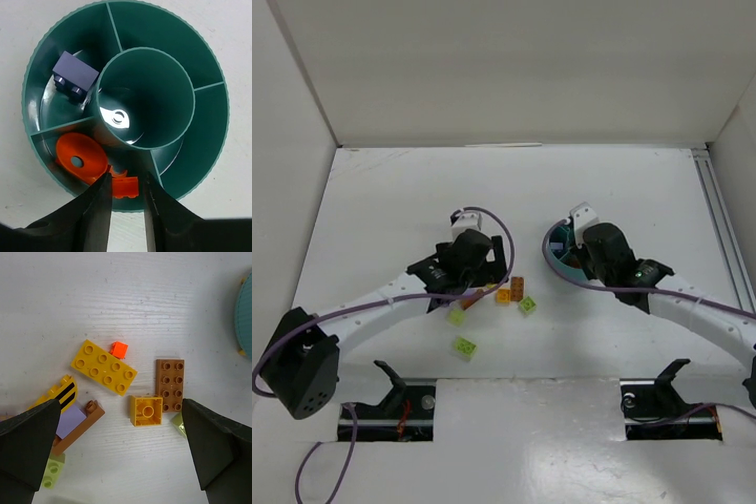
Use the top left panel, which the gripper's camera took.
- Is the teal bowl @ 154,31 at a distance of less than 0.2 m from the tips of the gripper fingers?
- yes
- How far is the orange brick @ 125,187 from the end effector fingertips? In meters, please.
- Something like 0.007 m.
